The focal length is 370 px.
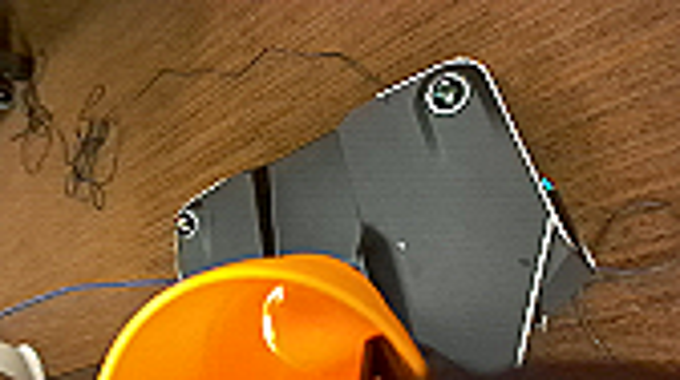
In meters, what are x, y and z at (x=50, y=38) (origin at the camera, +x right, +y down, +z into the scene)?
(-1.153, -0.608, 1.457)

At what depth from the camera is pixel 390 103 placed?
1.759 feet

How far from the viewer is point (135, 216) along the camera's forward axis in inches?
45.29

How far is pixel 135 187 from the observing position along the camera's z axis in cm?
115.1

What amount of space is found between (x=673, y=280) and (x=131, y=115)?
137.4 centimetres

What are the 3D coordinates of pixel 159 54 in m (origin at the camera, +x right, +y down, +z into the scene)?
(-0.547, -0.415, 1.115)

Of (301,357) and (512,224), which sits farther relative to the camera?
(512,224)

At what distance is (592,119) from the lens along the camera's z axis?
616 millimetres

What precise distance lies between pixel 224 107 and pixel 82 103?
0.675 m

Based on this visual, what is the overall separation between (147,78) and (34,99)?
0.748 meters

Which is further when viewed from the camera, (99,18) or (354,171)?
(99,18)

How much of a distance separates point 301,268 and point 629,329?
2.259ft

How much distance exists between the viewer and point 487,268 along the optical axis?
1.388ft

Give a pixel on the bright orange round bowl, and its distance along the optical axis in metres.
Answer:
[265, 321], 0.171 metres

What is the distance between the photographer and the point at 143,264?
1119mm

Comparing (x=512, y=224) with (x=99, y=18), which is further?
(x=99, y=18)

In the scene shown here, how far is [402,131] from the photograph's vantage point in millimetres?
518

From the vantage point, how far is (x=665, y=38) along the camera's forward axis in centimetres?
56.4
